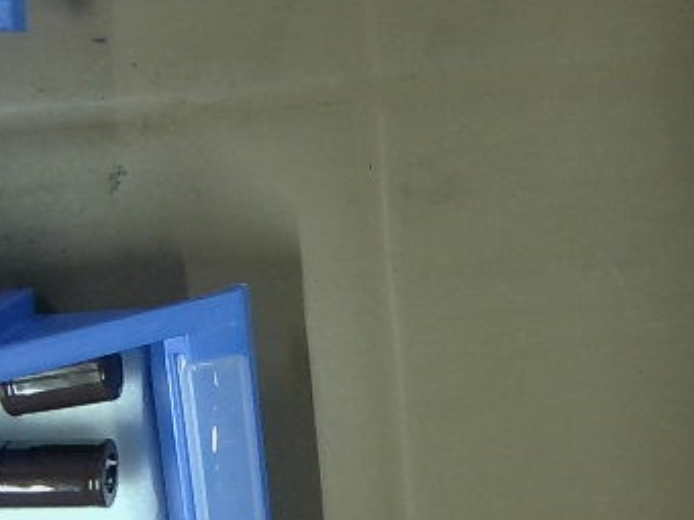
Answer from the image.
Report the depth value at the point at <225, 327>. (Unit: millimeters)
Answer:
approximately 381 mm
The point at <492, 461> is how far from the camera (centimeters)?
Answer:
approximately 45.7 cm
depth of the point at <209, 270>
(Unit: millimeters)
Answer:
approximately 441 mm
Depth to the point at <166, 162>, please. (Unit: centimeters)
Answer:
approximately 43.3 cm
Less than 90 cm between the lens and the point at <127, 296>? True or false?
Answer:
true
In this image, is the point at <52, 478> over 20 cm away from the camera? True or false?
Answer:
true
